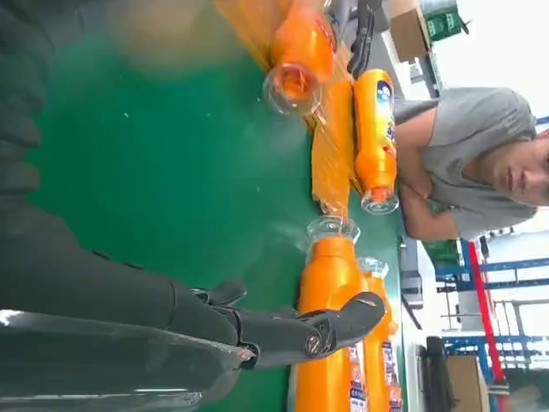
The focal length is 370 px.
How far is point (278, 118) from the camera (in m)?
0.445
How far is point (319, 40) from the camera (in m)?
0.428
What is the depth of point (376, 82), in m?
0.685
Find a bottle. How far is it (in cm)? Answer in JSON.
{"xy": [376, 165], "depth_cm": 62.9}
